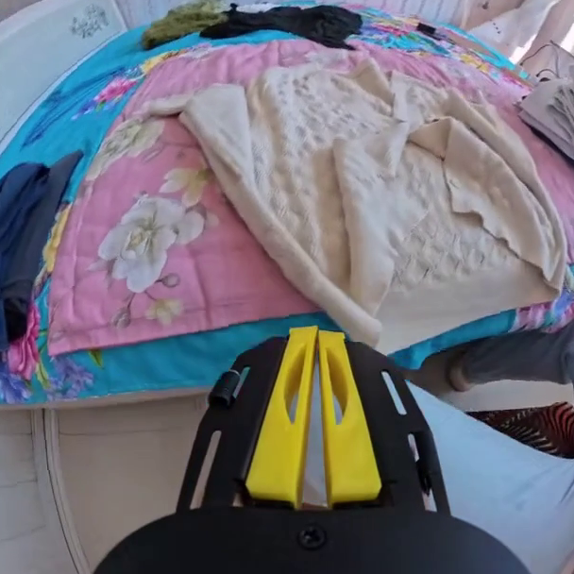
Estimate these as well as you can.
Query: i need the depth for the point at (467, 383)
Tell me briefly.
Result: 815 millimeters.
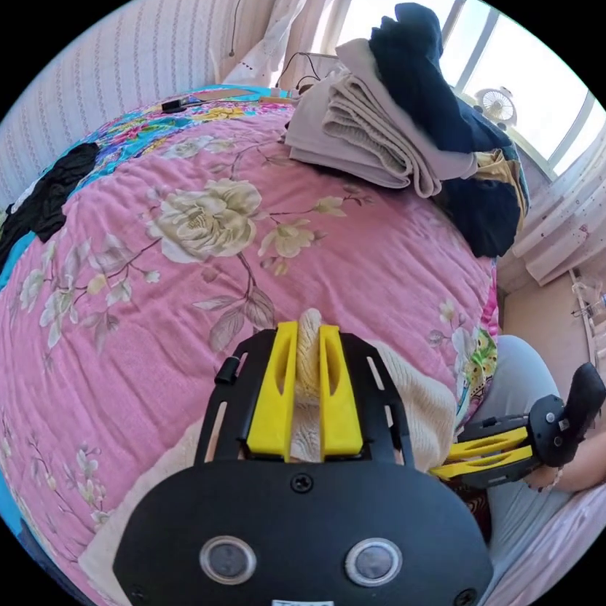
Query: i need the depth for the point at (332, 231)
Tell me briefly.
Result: 308 millimeters.
